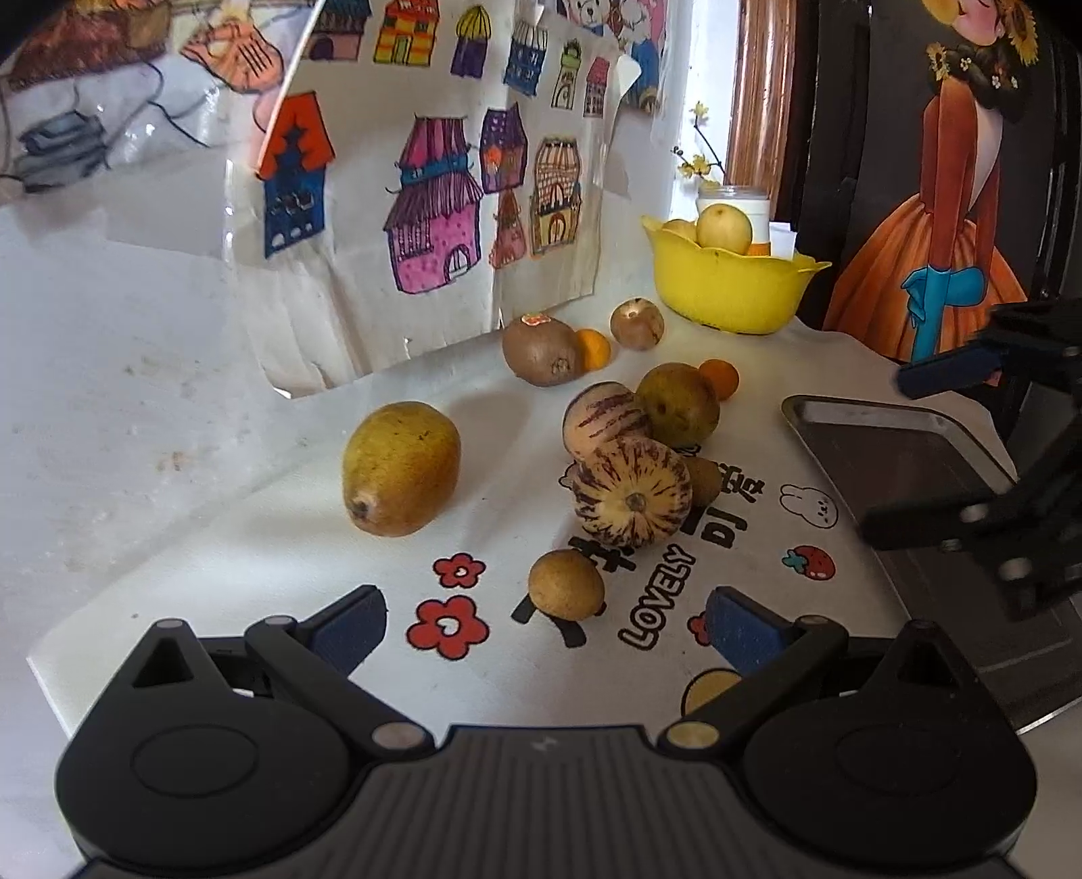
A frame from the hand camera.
[request] Cutting a strip off one side of this photo to lose the greenish mango at (x=677, y=405) but keep the yellow mango at (x=400, y=467), which side should I cut, left or right?
[reply] Right.
[request] A gripper starting at the camera moves straight at a fixed speed. Which of the yellow mango at (x=400, y=467) or the kiwi at (x=542, y=351) takes less time to reach?
[reply] The yellow mango.
